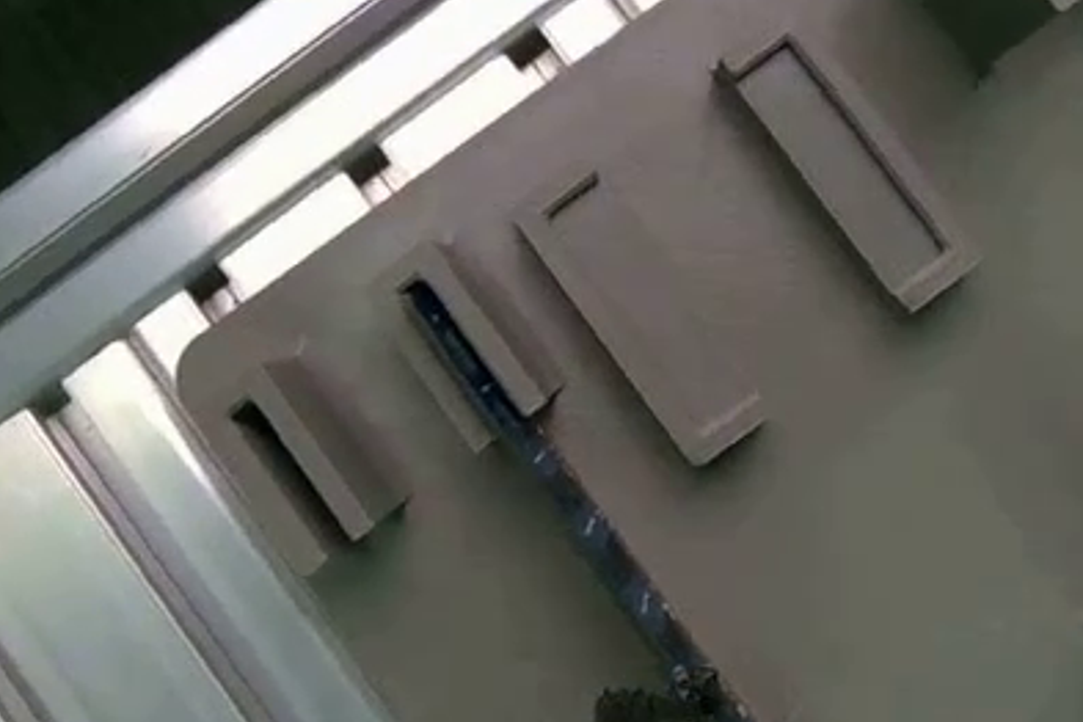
From where the picture was taken, the grey holder block at (836, 141) is about 8 inches away.
The true length of the grey holder block at (836, 141), not its pixel size, is 2 inches.
